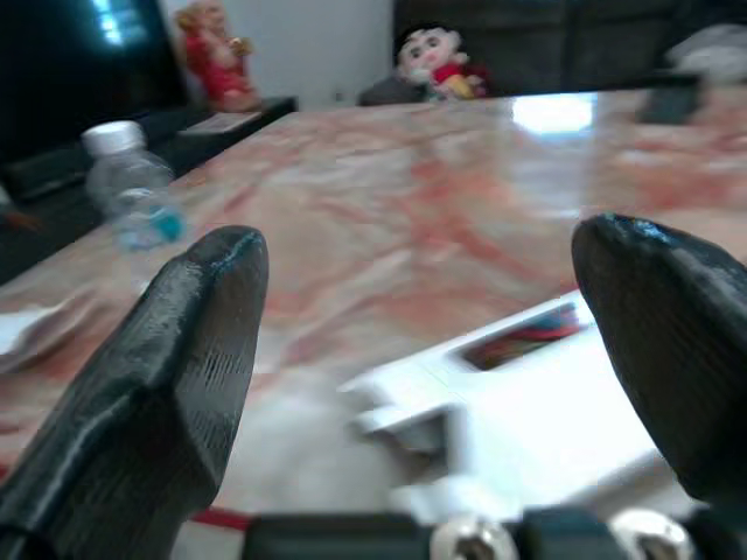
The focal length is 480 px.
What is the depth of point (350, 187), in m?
0.54
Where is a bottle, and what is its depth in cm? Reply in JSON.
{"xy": [128, 180], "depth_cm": 34.9}
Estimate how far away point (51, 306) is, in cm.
39.8
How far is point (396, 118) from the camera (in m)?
0.83
